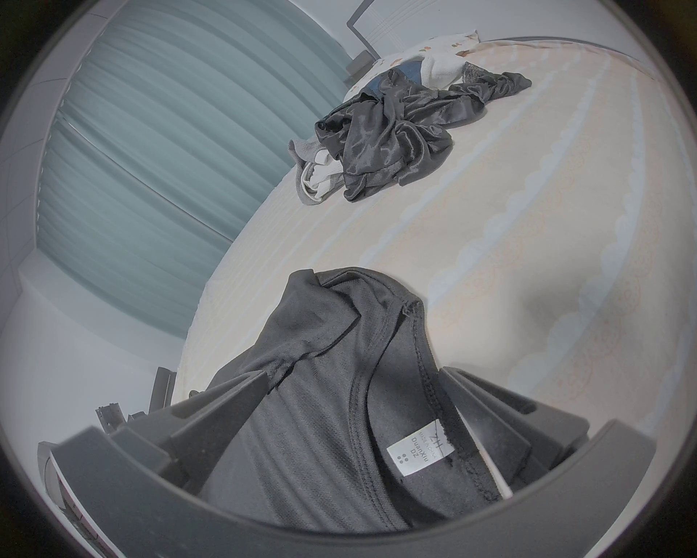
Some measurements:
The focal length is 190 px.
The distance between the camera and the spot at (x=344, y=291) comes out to 6.8 in.
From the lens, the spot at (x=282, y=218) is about 19.1 in away.
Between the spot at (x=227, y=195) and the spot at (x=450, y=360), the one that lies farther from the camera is the spot at (x=227, y=195).
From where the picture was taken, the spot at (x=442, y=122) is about 7.3 in away.
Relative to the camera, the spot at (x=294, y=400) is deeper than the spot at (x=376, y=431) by 2.0 in.
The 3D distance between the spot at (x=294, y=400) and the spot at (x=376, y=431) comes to 3.3 in.
